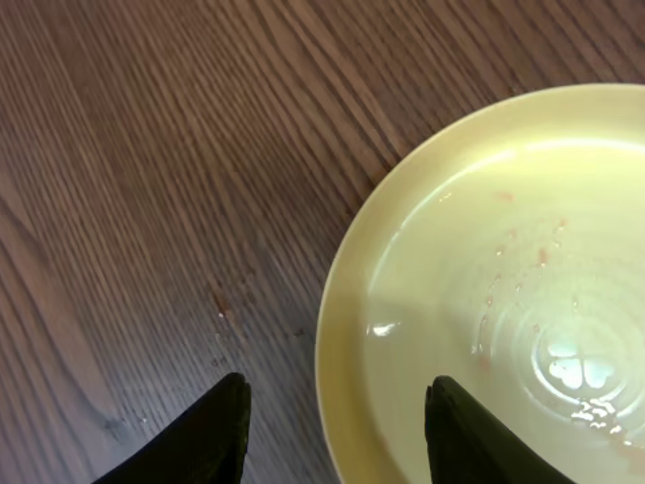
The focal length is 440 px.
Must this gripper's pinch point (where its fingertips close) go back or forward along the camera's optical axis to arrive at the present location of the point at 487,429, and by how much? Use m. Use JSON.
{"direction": "back", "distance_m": 0.026}

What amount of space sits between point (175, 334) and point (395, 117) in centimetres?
12.9

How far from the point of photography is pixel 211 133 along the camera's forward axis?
0.194 metres

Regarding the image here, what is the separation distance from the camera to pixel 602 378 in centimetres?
15.1

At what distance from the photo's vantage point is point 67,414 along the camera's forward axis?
192 mm

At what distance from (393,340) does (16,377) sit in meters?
0.168

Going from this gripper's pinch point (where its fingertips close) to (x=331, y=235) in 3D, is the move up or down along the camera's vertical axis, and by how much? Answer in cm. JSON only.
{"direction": "up", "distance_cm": 3.6}

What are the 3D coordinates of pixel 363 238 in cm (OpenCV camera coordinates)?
(1.5, -0.1, 15.9)

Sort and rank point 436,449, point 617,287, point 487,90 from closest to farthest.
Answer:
point 436,449, point 617,287, point 487,90

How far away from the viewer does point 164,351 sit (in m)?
0.186

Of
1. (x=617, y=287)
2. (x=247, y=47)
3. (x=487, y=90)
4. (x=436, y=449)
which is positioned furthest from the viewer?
(x=247, y=47)

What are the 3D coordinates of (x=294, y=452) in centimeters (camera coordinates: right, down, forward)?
(-1.1, 8.3, 17.1)

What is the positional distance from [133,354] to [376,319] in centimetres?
10.6

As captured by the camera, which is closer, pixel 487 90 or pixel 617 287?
pixel 617 287

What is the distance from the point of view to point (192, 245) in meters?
0.189

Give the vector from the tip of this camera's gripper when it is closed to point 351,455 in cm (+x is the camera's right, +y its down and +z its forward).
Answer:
(0.7, 4.0, 5.6)

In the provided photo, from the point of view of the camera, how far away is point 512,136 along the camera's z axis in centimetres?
15.9

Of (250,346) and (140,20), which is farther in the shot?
(140,20)

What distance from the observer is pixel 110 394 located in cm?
18.9

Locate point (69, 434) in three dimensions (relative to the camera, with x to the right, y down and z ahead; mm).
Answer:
(-109, 83, 190)

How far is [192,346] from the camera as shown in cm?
18.4

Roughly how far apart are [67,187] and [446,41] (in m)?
0.180

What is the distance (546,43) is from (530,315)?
109 mm

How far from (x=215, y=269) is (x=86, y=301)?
0.062m

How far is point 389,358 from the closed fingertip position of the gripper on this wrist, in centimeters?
7.3

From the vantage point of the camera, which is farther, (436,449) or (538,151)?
(538,151)

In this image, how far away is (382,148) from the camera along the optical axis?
7.03 inches
